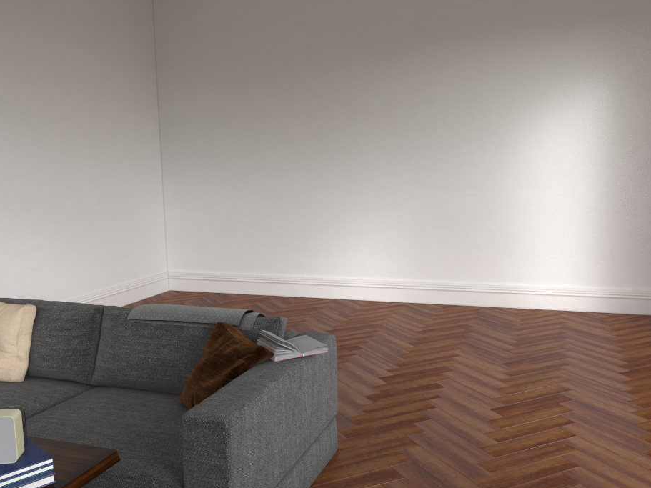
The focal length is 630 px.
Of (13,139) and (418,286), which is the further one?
(418,286)

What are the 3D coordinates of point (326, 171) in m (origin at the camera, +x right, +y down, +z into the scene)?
(0.02, -0.82, 7.22)

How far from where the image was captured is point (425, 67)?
22.0 feet

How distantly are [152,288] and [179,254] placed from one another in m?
0.55

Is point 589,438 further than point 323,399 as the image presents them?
Yes

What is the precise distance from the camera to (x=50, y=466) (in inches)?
63.6

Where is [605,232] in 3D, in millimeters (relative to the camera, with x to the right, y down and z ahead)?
(2783, -113, 6333)

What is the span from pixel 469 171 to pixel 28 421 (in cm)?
500

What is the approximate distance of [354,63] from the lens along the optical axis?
6.96m

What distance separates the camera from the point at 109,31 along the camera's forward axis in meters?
6.96

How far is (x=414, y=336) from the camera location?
5694 mm

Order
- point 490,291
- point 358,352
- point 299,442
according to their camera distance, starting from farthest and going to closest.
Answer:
point 490,291
point 358,352
point 299,442

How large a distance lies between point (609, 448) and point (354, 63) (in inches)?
191

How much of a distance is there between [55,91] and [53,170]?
78 cm

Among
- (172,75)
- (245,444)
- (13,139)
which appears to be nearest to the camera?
(245,444)

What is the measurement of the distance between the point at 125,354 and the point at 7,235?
9.79 feet

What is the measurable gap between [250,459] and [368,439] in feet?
4.20

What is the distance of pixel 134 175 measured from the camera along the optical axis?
7.43m

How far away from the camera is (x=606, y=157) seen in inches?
246

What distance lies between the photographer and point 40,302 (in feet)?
12.2

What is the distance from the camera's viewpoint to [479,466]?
10.6 ft

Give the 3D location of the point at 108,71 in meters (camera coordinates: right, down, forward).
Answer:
(-2.39, -1.90, 6.95)

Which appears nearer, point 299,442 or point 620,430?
point 299,442
